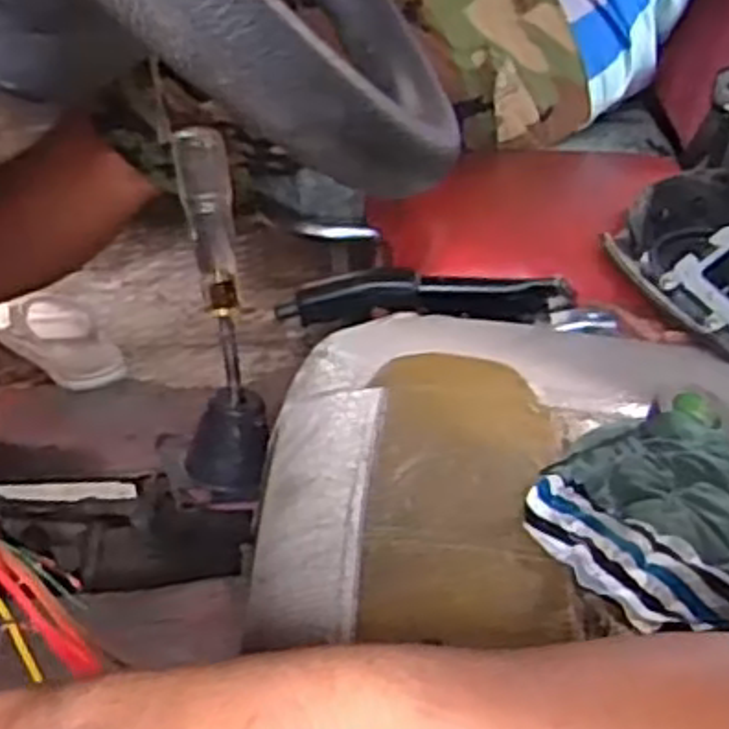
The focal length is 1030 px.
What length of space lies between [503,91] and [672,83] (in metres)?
0.262

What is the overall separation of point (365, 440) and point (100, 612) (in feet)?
1.675

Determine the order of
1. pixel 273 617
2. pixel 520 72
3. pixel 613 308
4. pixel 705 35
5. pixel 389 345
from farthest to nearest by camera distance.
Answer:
1. pixel 705 35
2. pixel 520 72
3. pixel 613 308
4. pixel 389 345
5. pixel 273 617

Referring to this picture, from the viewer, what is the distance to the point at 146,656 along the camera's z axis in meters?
0.904

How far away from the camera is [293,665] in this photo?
0.998 ft

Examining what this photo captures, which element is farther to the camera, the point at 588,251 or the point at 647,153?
the point at 647,153

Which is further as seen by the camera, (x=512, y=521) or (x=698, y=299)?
(x=698, y=299)

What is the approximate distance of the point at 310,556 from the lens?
0.514 meters

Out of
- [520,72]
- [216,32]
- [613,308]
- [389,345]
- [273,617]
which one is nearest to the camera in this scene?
[216,32]

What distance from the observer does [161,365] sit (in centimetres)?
131.3

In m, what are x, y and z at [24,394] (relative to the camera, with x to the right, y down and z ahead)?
(-0.380, 0.038, 1.211)

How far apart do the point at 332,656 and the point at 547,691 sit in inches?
2.84

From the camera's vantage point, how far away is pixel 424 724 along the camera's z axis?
0.303m

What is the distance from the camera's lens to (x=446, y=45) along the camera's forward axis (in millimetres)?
894

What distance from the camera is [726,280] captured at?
0.747 metres

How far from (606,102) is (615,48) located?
0.232 ft

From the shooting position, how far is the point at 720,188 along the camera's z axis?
82.0cm

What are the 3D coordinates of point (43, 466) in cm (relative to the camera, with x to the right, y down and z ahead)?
(-33.9, 11.1, 112.8)

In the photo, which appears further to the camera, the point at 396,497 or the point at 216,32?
the point at 396,497

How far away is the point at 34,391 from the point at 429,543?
2.667 feet

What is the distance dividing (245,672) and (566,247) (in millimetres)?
567

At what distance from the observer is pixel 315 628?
1.550 feet

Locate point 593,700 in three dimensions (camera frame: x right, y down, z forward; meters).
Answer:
(0.074, 0.109, 0.320)
